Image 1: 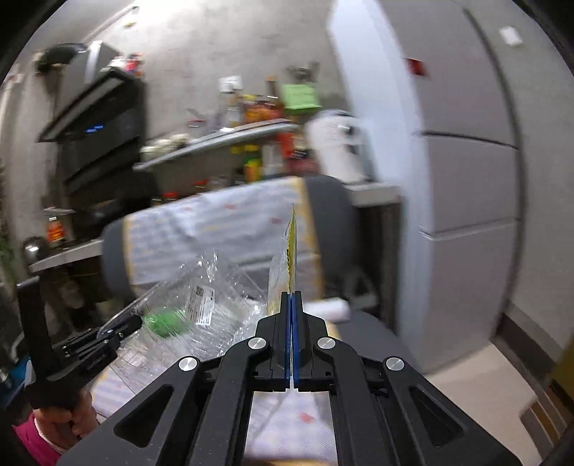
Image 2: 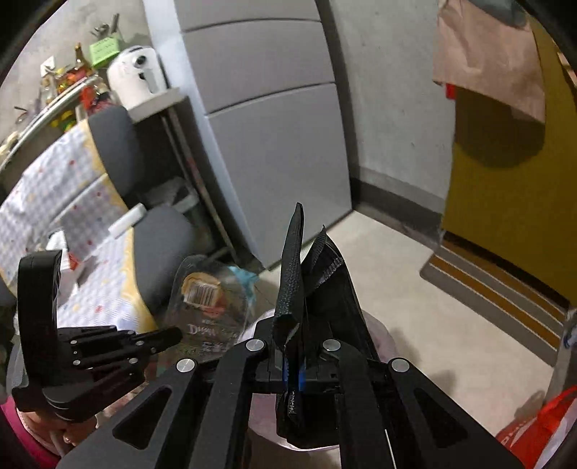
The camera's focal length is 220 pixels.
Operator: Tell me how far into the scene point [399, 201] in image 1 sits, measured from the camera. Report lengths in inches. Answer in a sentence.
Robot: By my estimate, point [399, 201] in image 1 is 24.3 in from the camera.
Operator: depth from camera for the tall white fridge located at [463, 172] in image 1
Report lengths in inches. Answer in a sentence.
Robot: In camera coordinates, the tall white fridge located at [463, 172] in image 1 has a depth of 17.5 in.
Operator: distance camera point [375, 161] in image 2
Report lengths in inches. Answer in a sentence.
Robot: Along the camera's viewing axis, point [375, 161] in image 2 is 33.6 in out.
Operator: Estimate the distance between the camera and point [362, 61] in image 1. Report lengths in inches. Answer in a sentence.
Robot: The range from the camera to point [362, 61] in image 1 is 22.9 in.
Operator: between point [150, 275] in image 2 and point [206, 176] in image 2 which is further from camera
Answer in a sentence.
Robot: Seen from the camera, of point [150, 275] in image 2 and point [206, 176] in image 2 the further one is point [206, 176] in image 2.
